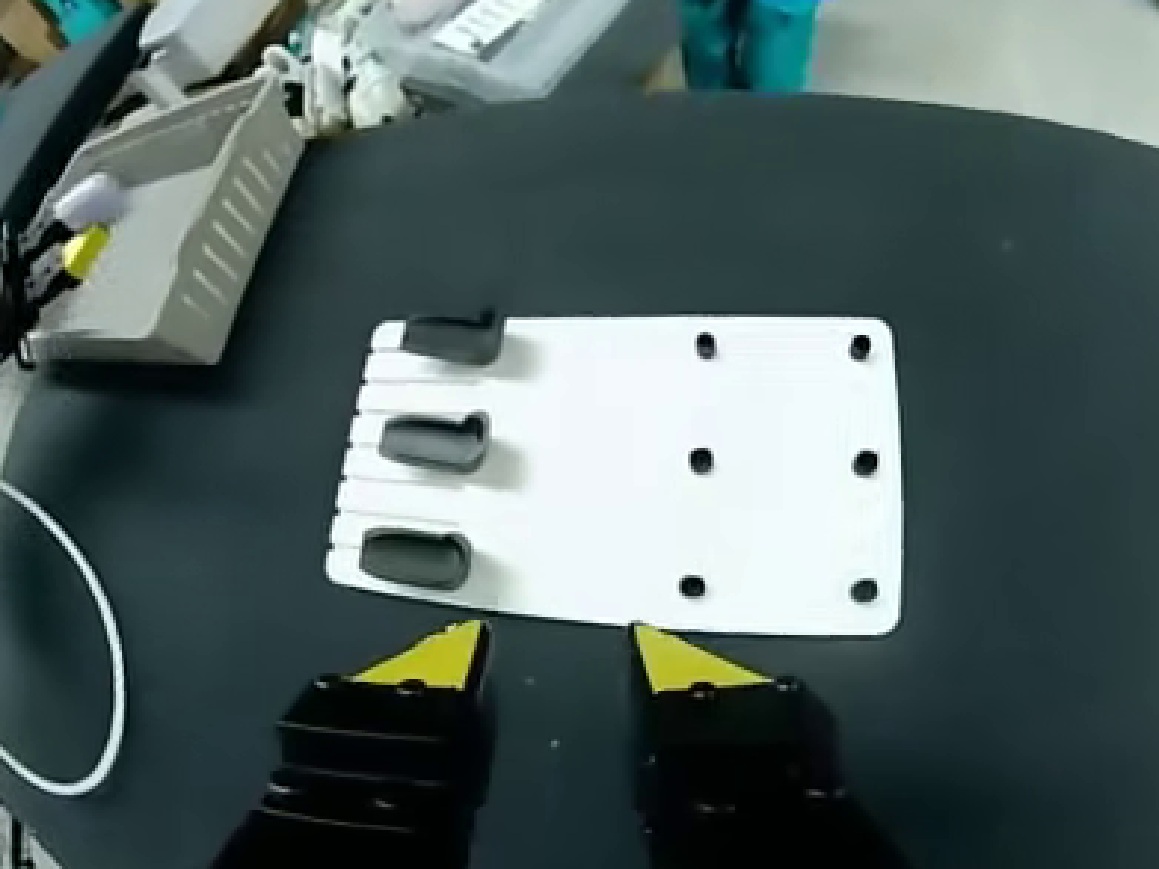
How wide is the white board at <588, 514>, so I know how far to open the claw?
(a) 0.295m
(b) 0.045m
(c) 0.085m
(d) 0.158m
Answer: (d) 0.158m
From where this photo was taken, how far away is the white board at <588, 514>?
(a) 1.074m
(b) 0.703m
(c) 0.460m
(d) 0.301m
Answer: (d) 0.301m
